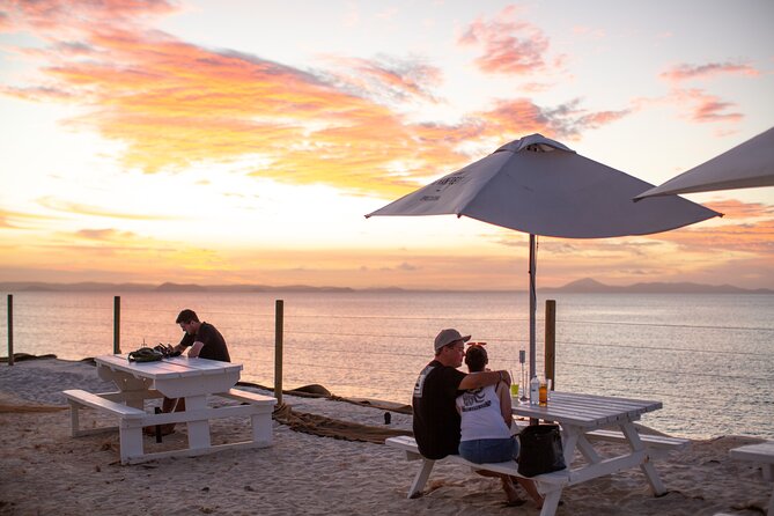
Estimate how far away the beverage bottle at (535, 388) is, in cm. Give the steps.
Edges: (535, 376), (534, 404)
True size ≈ 18.3 cm
Size in pixels = √((535 - 534)² + (404 - 376)²) = 28 px
Focal length ≈ 750 px
Distance from the camera = focal length × true size / size in pixels = 750 × 18.3 / 28 = 490.2 cm
